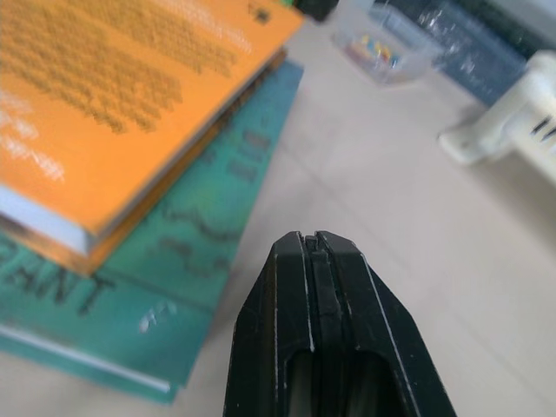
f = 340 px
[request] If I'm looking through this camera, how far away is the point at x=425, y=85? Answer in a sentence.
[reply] Along the camera's viewing axis, the point at x=425, y=85 is 17.9 inches out.
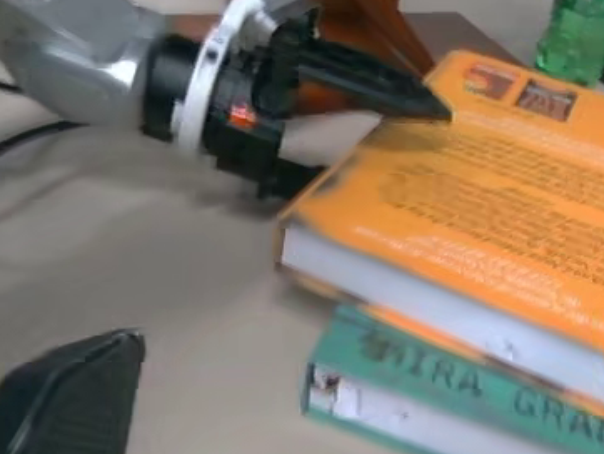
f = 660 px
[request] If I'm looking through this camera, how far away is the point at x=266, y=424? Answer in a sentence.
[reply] Along the camera's viewing axis, the point at x=266, y=424 is 10.3 inches out.
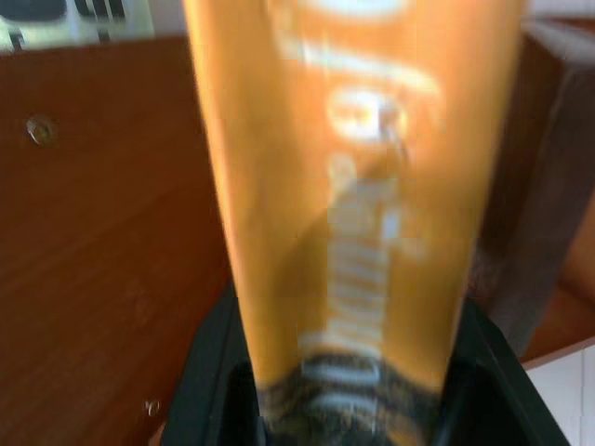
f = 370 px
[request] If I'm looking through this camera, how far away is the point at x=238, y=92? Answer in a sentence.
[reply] Along the camera's viewing axis, the point at x=238, y=92 is 2.0 inches out.
